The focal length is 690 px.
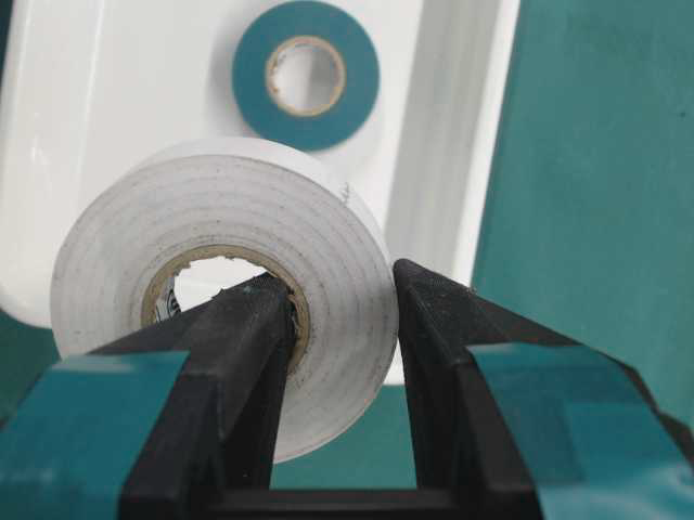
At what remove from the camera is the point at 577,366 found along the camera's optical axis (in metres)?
0.089

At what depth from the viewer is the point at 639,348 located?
1.151 ft

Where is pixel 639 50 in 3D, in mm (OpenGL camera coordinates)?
(150, 102, -341)

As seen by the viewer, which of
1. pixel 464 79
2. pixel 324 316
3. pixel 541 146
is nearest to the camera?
pixel 324 316

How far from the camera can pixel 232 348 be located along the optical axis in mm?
107

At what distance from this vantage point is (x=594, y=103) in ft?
1.127

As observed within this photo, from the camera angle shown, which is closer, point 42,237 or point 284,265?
point 284,265

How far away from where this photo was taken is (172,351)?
101 mm

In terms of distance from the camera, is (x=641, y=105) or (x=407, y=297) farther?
(x=641, y=105)

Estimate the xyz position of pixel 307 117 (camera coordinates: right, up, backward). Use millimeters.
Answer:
(-14, 65, -327)

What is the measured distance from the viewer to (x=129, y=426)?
80mm

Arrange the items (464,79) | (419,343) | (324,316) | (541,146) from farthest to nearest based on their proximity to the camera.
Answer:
(541,146) → (464,79) → (324,316) → (419,343)

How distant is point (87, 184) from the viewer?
35.0cm

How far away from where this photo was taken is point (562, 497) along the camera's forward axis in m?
0.068

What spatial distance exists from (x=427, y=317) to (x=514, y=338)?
0.019m

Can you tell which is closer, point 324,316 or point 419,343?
point 419,343

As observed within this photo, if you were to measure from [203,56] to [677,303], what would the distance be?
27.0 cm

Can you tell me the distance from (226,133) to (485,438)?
291mm

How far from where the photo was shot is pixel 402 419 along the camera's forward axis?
35.7cm

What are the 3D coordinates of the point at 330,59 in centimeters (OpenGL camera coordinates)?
(-0.3, 9.4, -32.9)

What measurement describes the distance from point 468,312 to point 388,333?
1.09 inches

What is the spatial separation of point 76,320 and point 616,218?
0.937ft
